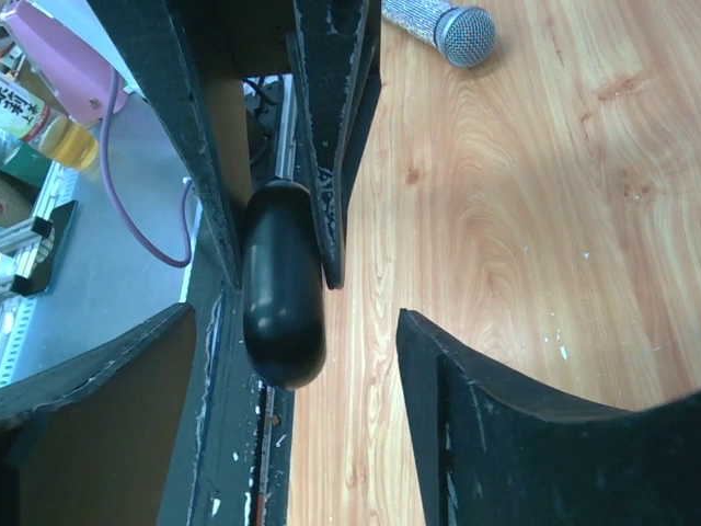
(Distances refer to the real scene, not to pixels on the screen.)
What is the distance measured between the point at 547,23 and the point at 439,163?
15.9cm

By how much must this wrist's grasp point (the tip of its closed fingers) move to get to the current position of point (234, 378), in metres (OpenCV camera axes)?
(-0.093, 0.093, 0.292)

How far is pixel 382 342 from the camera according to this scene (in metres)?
0.38

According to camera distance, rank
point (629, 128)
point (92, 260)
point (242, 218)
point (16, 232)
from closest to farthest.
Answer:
point (242, 218) < point (629, 128) < point (92, 260) < point (16, 232)

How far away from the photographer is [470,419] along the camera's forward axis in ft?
0.26

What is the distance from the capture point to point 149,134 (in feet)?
2.39

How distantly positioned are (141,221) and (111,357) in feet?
1.95

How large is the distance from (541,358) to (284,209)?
24.7 cm

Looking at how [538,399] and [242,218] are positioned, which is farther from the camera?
[242,218]

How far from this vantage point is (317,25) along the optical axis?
10.9cm

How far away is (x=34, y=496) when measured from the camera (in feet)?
0.20

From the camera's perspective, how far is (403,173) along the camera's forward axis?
17.41 inches

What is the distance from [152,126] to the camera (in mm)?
733

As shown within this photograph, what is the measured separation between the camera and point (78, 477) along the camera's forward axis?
73 millimetres

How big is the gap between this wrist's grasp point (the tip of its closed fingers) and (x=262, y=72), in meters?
0.09

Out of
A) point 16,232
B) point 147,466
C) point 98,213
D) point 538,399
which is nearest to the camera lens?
point 538,399

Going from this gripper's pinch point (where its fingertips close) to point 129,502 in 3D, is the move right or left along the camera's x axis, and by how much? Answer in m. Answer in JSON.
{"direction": "left", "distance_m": 0.028}

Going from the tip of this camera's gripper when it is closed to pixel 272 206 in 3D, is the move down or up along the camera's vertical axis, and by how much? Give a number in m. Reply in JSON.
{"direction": "up", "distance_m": 0.034}

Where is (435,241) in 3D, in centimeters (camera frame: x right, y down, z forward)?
(6.9, -1.8, 39.7)

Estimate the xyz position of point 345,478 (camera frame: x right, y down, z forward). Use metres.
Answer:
(-0.004, 0.161, 0.351)

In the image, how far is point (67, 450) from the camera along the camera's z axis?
0.07m

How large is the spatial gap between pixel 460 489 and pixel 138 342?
0.07 metres

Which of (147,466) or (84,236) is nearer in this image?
(147,466)

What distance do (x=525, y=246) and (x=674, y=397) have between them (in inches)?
5.12

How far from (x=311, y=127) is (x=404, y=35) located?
45.6cm

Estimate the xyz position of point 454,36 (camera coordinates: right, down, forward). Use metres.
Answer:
(0.090, -0.199, 0.420)

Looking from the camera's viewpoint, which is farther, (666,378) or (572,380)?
(572,380)
